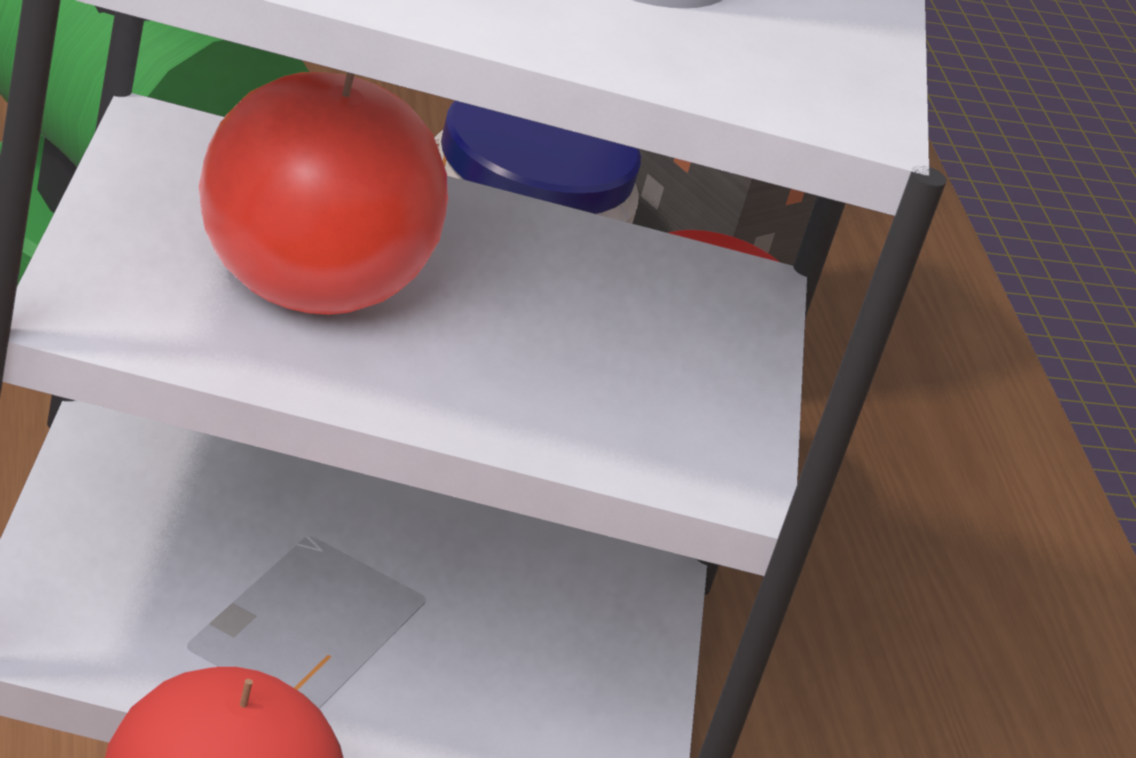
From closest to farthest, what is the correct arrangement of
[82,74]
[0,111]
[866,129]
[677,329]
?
[866,129] → [677,329] → [82,74] → [0,111]

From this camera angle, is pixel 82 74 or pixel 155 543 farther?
pixel 82 74

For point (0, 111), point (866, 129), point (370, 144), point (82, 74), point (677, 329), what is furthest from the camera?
point (0, 111)

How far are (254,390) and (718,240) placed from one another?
0.294m

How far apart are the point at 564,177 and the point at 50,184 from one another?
22.1 cm

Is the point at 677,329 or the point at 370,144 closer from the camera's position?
the point at 370,144

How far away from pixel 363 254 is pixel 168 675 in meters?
0.185

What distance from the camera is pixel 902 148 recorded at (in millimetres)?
813

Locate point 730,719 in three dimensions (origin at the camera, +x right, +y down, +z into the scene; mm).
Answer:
(54, 114, 917)

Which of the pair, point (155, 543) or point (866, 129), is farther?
point (155, 543)

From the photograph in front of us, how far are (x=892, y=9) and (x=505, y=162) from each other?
25.0cm

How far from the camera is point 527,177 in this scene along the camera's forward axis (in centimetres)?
109.5

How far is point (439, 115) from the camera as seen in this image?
4.489 ft

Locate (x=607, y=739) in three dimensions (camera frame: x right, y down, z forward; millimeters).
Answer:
(14, 131, 997)

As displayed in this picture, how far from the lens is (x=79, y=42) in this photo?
110.1 cm

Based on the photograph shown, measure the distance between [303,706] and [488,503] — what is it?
0.296ft

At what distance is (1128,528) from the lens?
2.463m

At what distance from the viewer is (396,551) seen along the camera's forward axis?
41.57 inches

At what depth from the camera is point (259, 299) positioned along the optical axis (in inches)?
36.24

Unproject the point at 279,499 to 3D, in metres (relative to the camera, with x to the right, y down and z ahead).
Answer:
(-0.112, 0.047, 1.065)

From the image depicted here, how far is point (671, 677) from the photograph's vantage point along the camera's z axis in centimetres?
103.4

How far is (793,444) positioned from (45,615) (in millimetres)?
274

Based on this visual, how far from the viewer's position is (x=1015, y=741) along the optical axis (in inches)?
42.42
